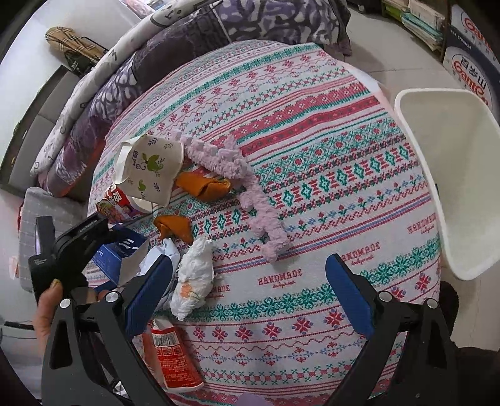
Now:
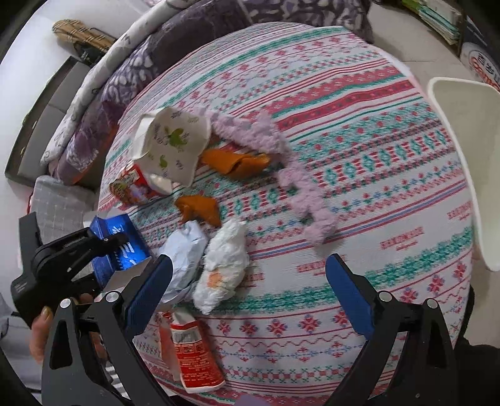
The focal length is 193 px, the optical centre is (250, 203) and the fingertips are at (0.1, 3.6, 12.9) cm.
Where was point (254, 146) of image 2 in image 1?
[219, 171]
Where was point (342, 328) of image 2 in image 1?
[302, 335]
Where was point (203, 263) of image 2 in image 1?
[177, 275]
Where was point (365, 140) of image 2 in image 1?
[322, 162]
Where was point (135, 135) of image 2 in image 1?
[117, 160]
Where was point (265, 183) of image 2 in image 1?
[230, 205]
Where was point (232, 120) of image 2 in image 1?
[202, 146]
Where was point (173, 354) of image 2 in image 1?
[155, 356]
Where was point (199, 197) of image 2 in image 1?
[174, 217]
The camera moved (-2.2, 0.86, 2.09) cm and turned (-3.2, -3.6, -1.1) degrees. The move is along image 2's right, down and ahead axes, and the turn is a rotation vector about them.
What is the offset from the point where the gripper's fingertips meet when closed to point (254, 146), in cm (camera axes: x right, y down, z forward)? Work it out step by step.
Match in image 1: (219, 171)
Lens distortion: small
Without the rotation = (219, 171) rotated by (3.2, 3.6, 1.1) degrees = (232, 160)
Shift in x = 232 - 254 = -22 px
Pixels from centre = 232 - 250 = -18 px
Depth = (focal length × move right - pixels from centre × move ahead) / shift = (193 × (-2.2) - (-18) × 2.09) / (-22) = (-424.6 - (-37.62)) / (-22) = -386.98 / (-22) = 17.6 cm
Right of the camera ≈ 0.4 cm
Down from the camera ≈ -5.4 cm
From the fingertips = (right, down, depth) - fingertips = (0.4, -5.4, 17.6) - (0.1, 3.6, 12.9) = (0.3, -9.0, 4.7) cm
Between the fingers? no
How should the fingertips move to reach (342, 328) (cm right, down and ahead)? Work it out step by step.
Match in image 1: (302, 335)
Lens distortion: too large to triangulate
Depth ≈ 11.9 cm
Right of the camera ≈ 7.4 cm
Down from the camera ≈ 10.1 cm
From the fingertips = (right, down, depth) - fingertips = (7.4, 10.1, 11.9) - (0.1, 3.6, 12.9) = (7.3, 6.5, -1.0) cm
Between the fingers? no
